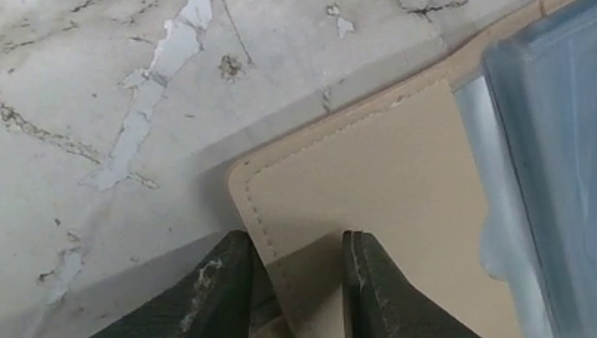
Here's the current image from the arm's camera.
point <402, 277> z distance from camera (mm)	110
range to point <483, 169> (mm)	170
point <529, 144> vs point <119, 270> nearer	point <119, 270>
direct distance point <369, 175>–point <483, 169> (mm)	34
